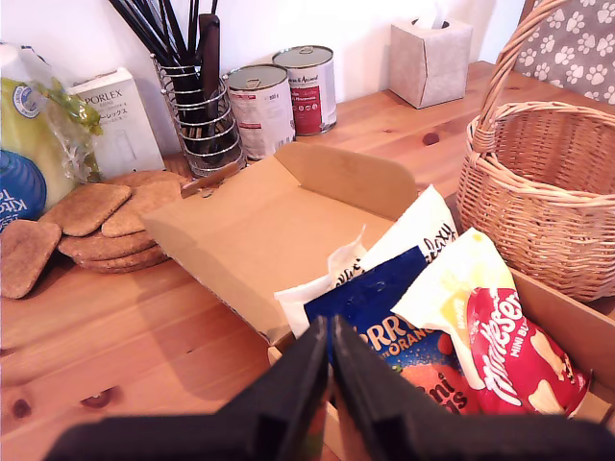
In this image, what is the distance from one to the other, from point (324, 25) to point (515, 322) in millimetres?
608

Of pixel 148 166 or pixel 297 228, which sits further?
pixel 148 166

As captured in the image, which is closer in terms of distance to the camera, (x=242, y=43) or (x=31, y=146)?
(x=31, y=146)

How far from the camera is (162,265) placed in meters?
0.518

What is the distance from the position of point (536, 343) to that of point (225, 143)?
1.586 ft

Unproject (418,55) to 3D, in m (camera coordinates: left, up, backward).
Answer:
(-0.176, 0.305, -0.737)

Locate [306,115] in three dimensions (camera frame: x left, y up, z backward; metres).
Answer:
(0.014, 0.200, -0.723)

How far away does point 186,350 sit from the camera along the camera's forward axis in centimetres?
41.7

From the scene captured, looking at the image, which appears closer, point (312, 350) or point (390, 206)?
point (312, 350)

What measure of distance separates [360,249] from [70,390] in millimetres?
293

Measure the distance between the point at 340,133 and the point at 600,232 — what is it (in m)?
0.468

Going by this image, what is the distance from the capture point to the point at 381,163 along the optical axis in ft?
1.422

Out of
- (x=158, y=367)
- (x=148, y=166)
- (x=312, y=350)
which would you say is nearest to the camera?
(x=312, y=350)

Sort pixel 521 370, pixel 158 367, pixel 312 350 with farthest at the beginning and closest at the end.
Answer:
pixel 158 367
pixel 521 370
pixel 312 350

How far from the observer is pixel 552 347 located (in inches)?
13.28

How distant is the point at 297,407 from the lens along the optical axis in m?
0.083

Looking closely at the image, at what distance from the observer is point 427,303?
0.320m

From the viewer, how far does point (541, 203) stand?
0.359 m

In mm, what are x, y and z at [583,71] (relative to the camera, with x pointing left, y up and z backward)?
(-471, 287, -761)

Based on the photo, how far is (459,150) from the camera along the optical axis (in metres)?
0.662

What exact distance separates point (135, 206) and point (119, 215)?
24mm

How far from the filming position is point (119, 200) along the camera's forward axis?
56.2cm

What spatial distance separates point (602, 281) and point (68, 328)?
0.510 metres
